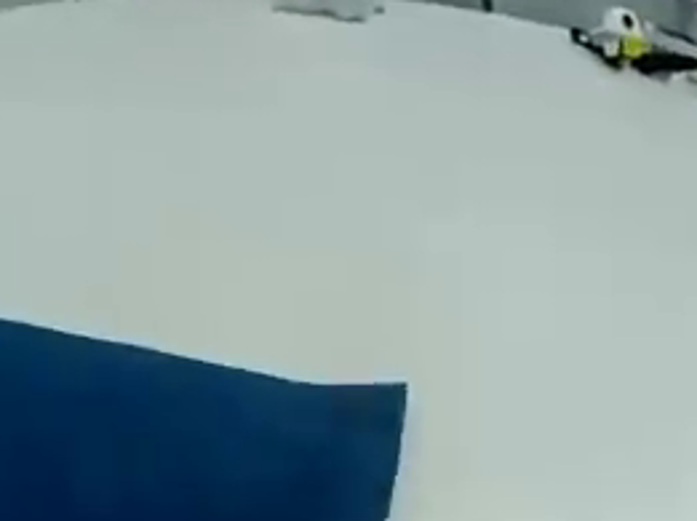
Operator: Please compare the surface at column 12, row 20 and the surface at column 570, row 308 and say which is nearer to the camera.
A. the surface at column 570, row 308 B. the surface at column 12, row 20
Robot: A. the surface at column 570, row 308
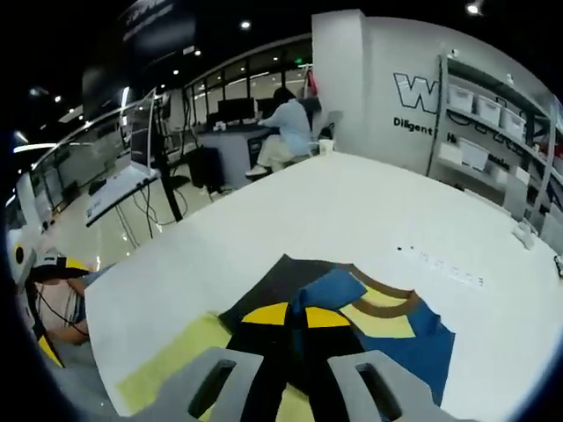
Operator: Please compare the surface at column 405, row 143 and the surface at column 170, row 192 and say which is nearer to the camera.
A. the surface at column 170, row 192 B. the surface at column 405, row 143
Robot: A. the surface at column 170, row 192
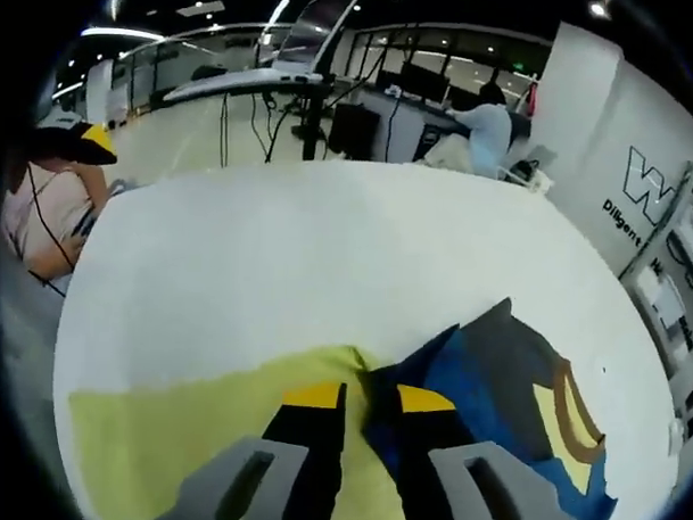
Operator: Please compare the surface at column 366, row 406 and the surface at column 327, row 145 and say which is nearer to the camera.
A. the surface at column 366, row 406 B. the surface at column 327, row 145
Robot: A. the surface at column 366, row 406
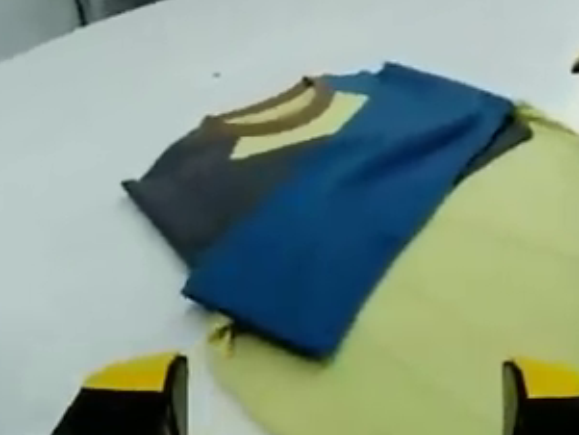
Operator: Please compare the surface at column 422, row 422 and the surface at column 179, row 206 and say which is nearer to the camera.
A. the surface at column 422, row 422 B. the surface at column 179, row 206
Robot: A. the surface at column 422, row 422
